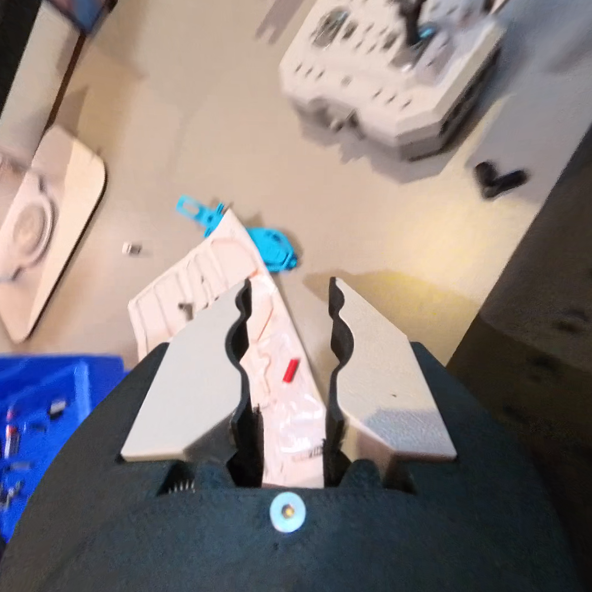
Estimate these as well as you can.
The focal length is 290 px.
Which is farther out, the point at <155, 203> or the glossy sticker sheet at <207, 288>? the point at <155, 203>
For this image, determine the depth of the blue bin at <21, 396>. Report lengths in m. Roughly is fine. approximately 0.21 m
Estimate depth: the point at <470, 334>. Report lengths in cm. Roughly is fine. approximately 13 cm
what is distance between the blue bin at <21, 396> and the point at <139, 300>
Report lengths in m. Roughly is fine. approximately 0.11 m
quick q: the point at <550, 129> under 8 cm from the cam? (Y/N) N
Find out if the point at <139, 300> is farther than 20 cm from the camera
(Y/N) Y
